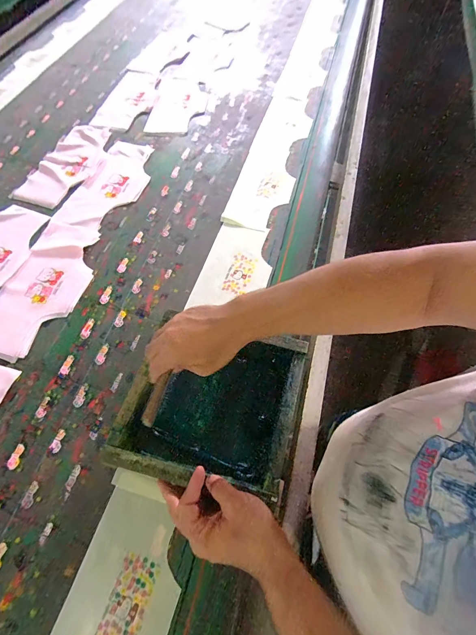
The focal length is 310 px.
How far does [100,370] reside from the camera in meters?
0.55

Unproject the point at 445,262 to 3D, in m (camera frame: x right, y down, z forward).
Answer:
(0.219, -0.058, 0.332)

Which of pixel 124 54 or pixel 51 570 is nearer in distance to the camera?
pixel 51 570

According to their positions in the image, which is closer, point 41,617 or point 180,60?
point 41,617

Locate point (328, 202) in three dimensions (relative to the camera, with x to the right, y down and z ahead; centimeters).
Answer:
(23.7, -30.1, 82.3)

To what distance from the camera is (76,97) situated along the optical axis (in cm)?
100.6

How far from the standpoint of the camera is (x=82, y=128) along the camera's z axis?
88.7 centimetres

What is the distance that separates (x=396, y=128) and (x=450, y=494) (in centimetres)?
148.0

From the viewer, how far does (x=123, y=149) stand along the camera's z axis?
2.785 ft

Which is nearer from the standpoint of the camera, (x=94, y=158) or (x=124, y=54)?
(x=94, y=158)

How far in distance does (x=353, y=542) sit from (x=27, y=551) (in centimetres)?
42.9

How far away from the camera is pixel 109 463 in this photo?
0.44 m

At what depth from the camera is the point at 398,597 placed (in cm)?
25.9

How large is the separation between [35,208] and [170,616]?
0.83 m

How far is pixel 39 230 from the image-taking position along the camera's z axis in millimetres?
711

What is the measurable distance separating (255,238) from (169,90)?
66.9cm

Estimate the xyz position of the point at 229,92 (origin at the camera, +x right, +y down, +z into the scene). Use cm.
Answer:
(-2.6, -70.2, 97.9)

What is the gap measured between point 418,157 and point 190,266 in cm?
113.9

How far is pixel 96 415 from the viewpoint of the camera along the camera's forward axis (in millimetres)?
515

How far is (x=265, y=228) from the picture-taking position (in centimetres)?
70.1

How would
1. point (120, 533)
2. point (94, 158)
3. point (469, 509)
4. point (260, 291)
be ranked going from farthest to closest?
point (94, 158)
point (120, 533)
point (260, 291)
point (469, 509)

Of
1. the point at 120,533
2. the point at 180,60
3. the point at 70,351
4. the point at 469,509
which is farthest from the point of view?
the point at 180,60

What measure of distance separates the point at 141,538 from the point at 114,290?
0.43 metres
